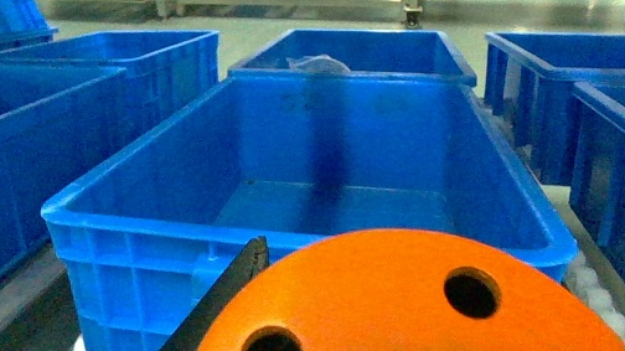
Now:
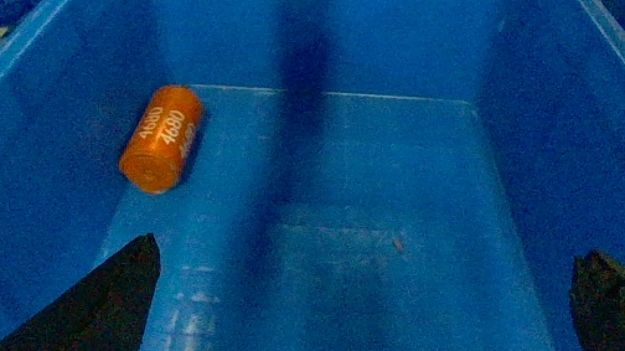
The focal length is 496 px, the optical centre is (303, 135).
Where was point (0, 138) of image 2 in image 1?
[175, 147]
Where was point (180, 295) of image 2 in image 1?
hidden
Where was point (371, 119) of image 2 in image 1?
[372, 199]
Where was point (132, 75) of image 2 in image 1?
[224, 158]
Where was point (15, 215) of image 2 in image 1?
[173, 188]
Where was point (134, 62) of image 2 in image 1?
[226, 152]
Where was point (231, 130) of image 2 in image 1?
[279, 202]
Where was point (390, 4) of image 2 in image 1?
[379, 124]
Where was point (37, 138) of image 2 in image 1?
[185, 158]
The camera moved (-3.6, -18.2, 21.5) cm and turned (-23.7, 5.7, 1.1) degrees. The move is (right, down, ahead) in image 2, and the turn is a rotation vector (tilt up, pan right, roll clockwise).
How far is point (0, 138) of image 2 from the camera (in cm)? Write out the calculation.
Same point in image 1: (175, 147)
Lens distortion: small
With the camera's turn undone = (175, 147) rotated by (23.7, -5.7, -1.1) degrees = (105, -69)
Shift in y = -69 − 138 = -207 px
Pixels from centre = -69 − 135 = -204 px
Depth = (focal length × move down − pixels from centre × move ahead) / shift = (496 × (-18.2) − (-204) × 21.5) / (-207) = (-9027.2 − (-4386)) / (-207) = -4641.2 / (-207) = 22.4 cm
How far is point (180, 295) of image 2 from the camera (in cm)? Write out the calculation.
Same point in image 1: hidden, so can't triangulate
Estimated depth ≈ 32.6 cm
